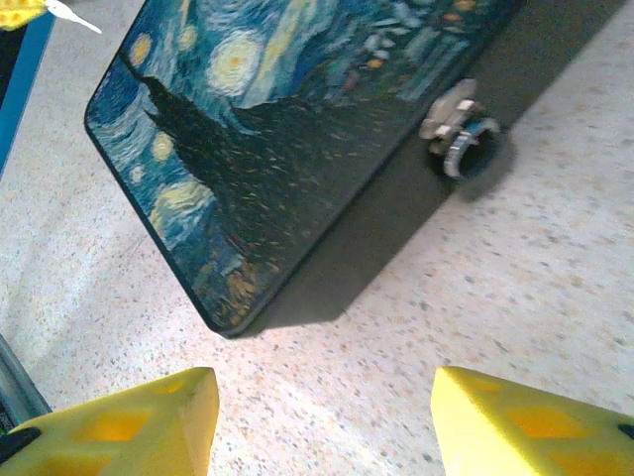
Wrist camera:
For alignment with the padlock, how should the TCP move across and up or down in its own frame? 5.2 cm to the right and 4.2 cm up, roughly.
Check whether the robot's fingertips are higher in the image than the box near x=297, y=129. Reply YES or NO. NO.
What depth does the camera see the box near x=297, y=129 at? The box sits about 14.8 cm away.
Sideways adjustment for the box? It's 1.0 cm to the left.
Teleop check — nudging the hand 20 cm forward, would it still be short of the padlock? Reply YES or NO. NO
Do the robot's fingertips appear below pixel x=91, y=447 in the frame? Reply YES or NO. NO.
